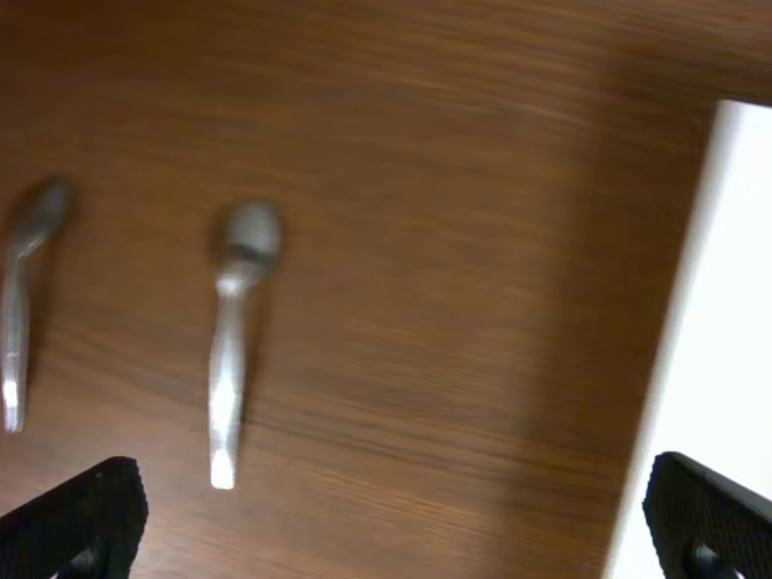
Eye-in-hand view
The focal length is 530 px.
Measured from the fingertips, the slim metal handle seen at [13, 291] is 26.4 centimetres away.
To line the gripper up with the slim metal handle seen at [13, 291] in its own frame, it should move 19.6 centimetres left and 4.4 centimetres down.
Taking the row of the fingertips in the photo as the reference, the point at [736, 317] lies above it.
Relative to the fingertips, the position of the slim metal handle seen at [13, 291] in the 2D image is higher.
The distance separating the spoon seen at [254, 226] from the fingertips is 18.2 centimetres.
